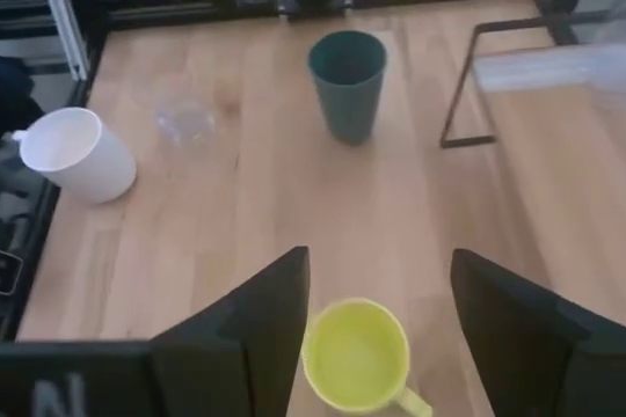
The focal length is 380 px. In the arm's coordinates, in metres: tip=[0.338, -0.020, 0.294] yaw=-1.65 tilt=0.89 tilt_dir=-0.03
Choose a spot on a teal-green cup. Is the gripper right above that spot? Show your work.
Teal-green cup: at (348, 53)
Where the gripper would land: (378, 381)
Gap right in the picture ≈ -0.024 m
Gap up in the picture ≈ 0.341 m
Picture right, in the arm's axes = (cos(yaw), sin(yaw)) = (cos(-1.65), sin(-1.65)) = (-0.079, -0.997)
Picture up, in the arm's axes = (-sin(yaw), cos(yaw)) = (0.997, -0.079)
Move = gap right · picture right + gap up · picture up = -0.024 · (-0.079, -0.997) + 0.341 · (0.997, -0.079) = (0.342, -0.003) m
New position = tip + move = (0.338, -0.020) + (0.342, -0.003) = (0.680, -0.023) m
Distance to move = √(0.342² + (-0.003)²) = 0.342 m
Lined up (within 0.02 m)? 0.342 ≥ 0.02, so no
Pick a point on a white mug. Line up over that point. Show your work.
White mug: at (93, 162)
Where the gripper would land: (378, 381)
Gap right in the picture ≈ -0.307 m
Gap up in the picture ≈ 0.211 m
Picture right, in the arm's axes = (cos(yaw), sin(yaw)) = (cos(-1.65), sin(-1.65)) = (-0.079, -0.997)
Picture up, in the arm's axes = (-sin(yaw), cos(yaw)) = (0.997, -0.079)
Move = gap right · picture right + gap up · picture up = -0.307 · (-0.079, -0.997) + 0.211 · (0.997, -0.079) = (0.235, 0.289) m
New position = tip + move = (0.338, -0.020) + (0.235, 0.289) = (0.573, 0.269) m
Distance to move = √(0.235² + 0.289²) = 0.372 m
Lined up before the move (within 0.02 m)? 0.372 ≥ 0.02, so no
